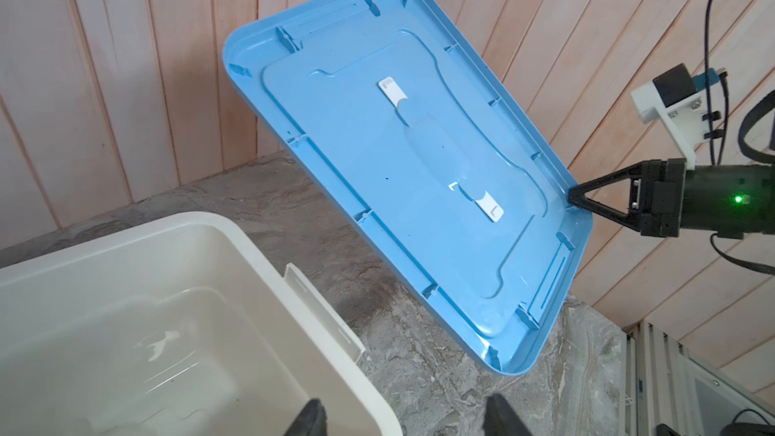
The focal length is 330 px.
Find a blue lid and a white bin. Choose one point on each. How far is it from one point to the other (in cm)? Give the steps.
Blue lid: at (373, 90), depth ~ 29.4 cm
White bin: at (139, 356), depth ~ 28.4 cm
Gap in the image plane ~ 29.8 cm
Depth gap = 29.4 - 28.4 = 1.0 cm
Total distance = sqrt(gap in the image plane**2 + depth gap**2) = sqrt(29.8**2 + 1.0**2) = 29.8 cm
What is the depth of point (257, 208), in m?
0.517
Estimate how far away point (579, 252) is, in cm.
33.5
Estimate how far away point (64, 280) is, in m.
0.207
